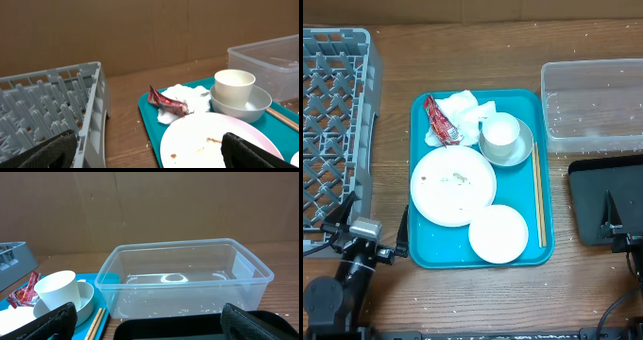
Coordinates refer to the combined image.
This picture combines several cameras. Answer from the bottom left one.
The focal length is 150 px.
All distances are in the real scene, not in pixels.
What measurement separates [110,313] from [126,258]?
0.533 ft

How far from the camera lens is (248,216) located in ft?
1.781

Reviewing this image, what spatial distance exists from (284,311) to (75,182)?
2.276 ft

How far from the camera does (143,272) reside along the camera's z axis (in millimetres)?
457

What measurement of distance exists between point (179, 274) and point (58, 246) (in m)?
0.555

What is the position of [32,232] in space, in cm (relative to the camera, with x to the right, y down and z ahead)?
(-50.7, -10.1, 65.7)

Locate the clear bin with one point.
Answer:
(187, 281)

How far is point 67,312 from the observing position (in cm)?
8.5

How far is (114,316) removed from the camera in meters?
0.320

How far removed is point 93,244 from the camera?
2.159 ft

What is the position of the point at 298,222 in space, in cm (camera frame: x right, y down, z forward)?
(53.6, -11.7, 53.8)

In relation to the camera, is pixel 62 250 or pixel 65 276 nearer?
pixel 65 276

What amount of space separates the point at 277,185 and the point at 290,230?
18.0 cm

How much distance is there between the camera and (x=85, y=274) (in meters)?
0.474

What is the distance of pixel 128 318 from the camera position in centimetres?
32.1

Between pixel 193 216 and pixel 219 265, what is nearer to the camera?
pixel 219 265

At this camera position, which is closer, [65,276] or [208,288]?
[208,288]

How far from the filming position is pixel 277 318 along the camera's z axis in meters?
0.242
